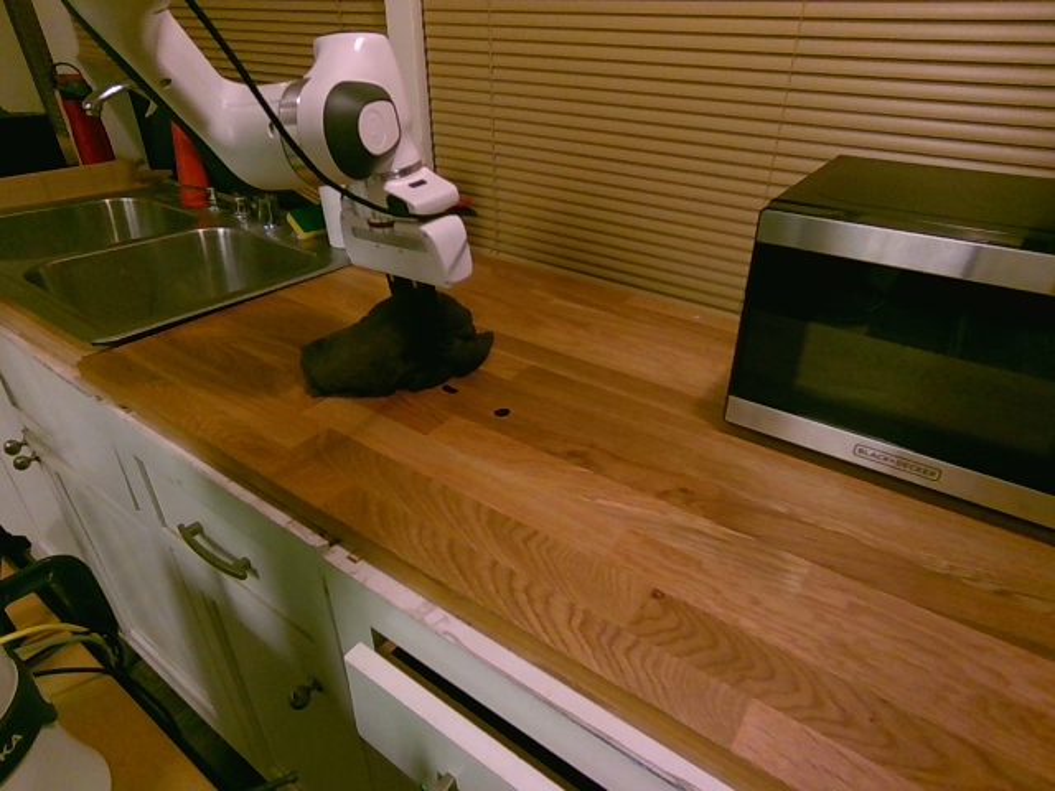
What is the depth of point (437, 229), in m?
0.677
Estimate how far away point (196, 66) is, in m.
0.558
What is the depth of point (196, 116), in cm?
57.1
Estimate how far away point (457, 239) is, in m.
0.693
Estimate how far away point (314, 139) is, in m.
0.572
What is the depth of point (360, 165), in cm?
59.7
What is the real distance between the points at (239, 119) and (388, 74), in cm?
15.0
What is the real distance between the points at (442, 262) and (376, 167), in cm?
11.6
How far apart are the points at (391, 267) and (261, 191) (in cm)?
16.6
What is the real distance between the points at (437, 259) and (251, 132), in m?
0.206
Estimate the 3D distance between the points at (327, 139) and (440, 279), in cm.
18.7
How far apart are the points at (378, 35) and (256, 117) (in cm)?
15.0
